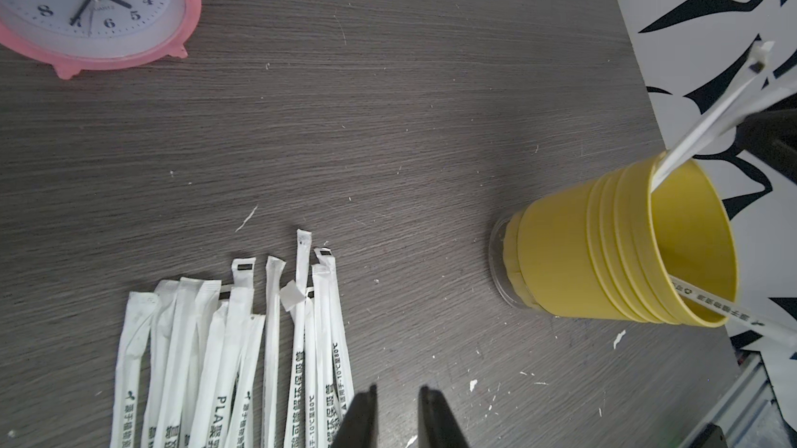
Question: Which vertical line of a 3x3 composition grid lies closer to the pink alarm clock: left or right?
Answer: Left

Question: Sorting by position in the frame with the highest in the image listed first, which of the yellow cup or the pink alarm clock comes first?
Answer: The pink alarm clock

Question: After applying np.flipud to the image, which would appear higher, the pink alarm clock or the yellow cup?
Answer: The yellow cup

Question: Spin the picture a full turn in its own plane. Which side of the pink alarm clock is the yellow cup on then, left or right?
Answer: Right

Question: If the yellow cup slid sideways at a constant speed, which way, right or left, would get it out of the photo sooner?
Answer: Right

